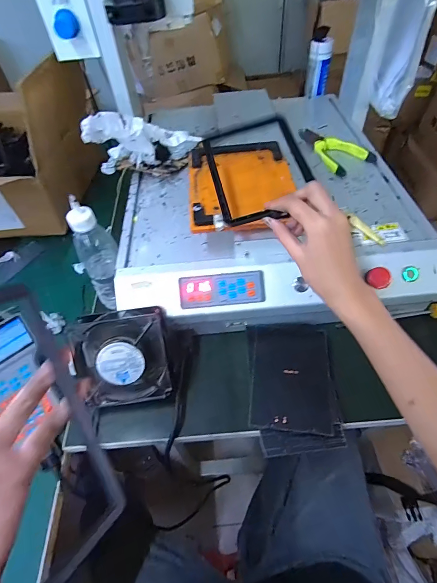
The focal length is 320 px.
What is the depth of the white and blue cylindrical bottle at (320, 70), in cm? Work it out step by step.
Endpoints: (327, 35), (317, 97)
Actual span ≈ 14.5 cm
Span in the image = √((327 - 317)² + (97 - 35)²) = 63 px
Depth = focal length · actual span / span in the image = 320 · 14.5 / 63 = 73.7 cm
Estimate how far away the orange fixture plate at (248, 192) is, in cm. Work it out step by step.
Endpoints: (188, 188), (295, 188)
Actual span ≈ 16.2 cm
Span in the image = 295 - 188 = 107 px
Depth = focal length · actual span / span in the image = 320 · 16.2 / 107 = 48.4 cm
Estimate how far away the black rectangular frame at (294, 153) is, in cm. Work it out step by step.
Endpoints: (249, 122), (277, 219)
Actual span ≈ 12.8 cm
Span in the image = √((277 - 249)² + (219 - 122)²) = 101 px
Depth = focal length · actual span / span in the image = 320 · 12.8 / 101 = 40.6 cm
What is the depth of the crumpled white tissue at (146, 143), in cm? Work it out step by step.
Endpoints: (81, 138), (200, 140)
Actual span ≈ 20.6 cm
Span in the image = √((200 - 81)² + (140 - 138)²) = 119 px
Depth = focal length · actual span / span in the image = 320 · 20.6 / 119 = 55.4 cm
